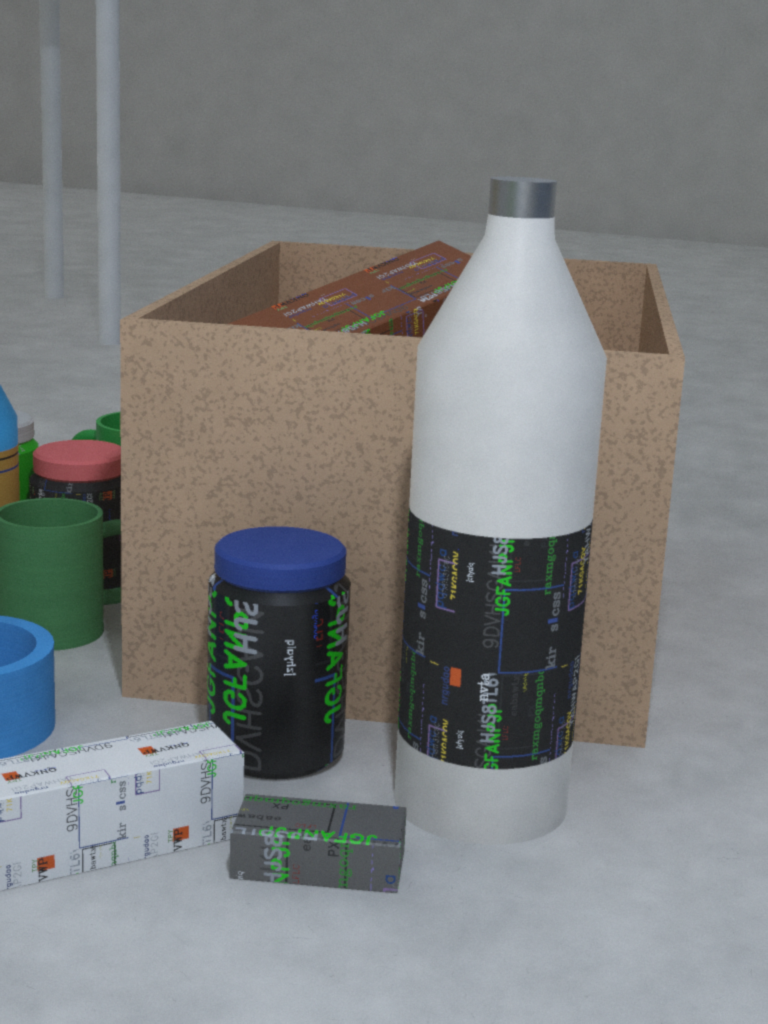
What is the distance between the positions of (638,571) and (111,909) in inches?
13.00

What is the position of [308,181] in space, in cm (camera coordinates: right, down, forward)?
(-18.9, -82.5, 377.0)

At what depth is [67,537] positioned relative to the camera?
0.920 meters

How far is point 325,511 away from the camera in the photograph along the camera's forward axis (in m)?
0.827

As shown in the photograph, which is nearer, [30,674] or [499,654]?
[499,654]

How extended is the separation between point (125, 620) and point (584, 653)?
26.0cm

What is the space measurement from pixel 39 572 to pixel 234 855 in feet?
0.991

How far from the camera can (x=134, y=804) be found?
68.9 cm

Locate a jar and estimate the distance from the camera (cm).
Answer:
[279,648], 75.6 cm

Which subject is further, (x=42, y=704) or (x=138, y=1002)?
(x=42, y=704)

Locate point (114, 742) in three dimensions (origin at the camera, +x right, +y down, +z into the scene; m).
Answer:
(-0.127, 0.109, 0.713)

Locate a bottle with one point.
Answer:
(499, 535)

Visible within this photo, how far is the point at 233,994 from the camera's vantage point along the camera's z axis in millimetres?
603

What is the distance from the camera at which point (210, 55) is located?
149.16 inches

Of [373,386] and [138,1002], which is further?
[373,386]

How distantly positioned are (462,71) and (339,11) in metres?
0.346

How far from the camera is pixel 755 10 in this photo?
10.721 feet

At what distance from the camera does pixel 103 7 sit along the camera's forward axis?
1.798 meters

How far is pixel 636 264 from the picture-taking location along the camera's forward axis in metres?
1.152
